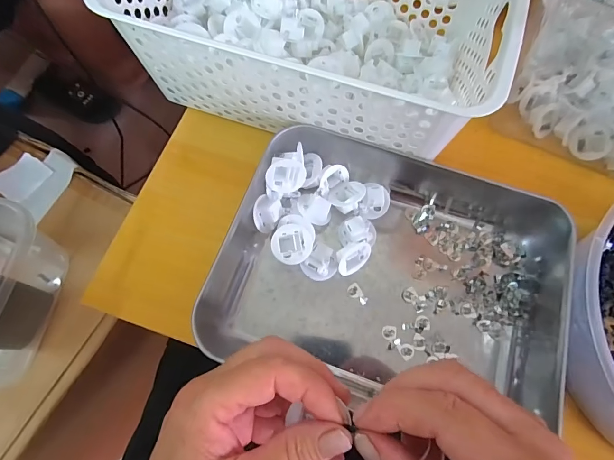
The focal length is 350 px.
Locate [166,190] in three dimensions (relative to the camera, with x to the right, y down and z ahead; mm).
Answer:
(-131, -37, 329)

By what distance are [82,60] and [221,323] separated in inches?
35.86

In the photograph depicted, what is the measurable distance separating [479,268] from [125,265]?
303mm

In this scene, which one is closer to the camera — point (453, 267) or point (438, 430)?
point (438, 430)

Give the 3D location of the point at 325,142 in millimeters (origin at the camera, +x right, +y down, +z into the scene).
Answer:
(17, -78, 312)

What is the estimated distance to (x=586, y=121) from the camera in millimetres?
334

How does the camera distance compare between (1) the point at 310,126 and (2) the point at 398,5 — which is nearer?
(1) the point at 310,126

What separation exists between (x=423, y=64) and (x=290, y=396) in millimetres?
334

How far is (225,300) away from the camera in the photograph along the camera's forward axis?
0.27 meters

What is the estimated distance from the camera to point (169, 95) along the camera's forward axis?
0.34m

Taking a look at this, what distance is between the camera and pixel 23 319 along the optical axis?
0.32m

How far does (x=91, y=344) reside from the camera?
1.095ft

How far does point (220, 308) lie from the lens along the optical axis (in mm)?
264

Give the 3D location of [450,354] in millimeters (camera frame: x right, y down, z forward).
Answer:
(114, 99, 280)

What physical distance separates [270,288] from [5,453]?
0.27m

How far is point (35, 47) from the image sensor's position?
830 mm

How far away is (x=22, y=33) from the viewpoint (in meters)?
0.79

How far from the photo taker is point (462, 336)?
28.6cm

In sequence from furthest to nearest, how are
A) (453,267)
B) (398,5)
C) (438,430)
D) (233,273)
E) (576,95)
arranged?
(398,5), (576,95), (453,267), (233,273), (438,430)

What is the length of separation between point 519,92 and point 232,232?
1.004ft

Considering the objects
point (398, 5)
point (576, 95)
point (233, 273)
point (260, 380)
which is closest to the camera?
point (260, 380)

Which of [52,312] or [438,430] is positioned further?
[52,312]

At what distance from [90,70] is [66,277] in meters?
0.76
